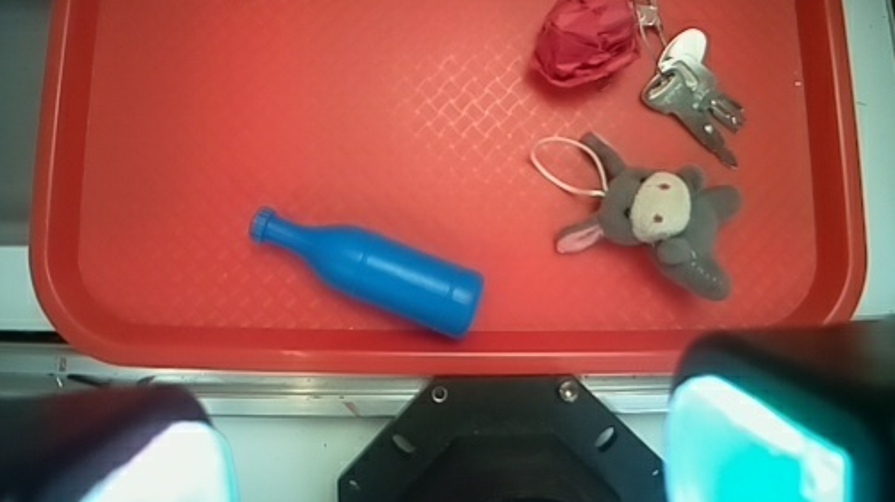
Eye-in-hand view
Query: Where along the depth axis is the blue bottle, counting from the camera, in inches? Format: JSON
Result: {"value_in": 10.4}
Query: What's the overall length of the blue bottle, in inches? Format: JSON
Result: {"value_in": 4.4}
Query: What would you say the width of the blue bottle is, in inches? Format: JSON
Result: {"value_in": 1.2}
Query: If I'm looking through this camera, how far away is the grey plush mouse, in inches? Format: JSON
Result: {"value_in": 10.2}
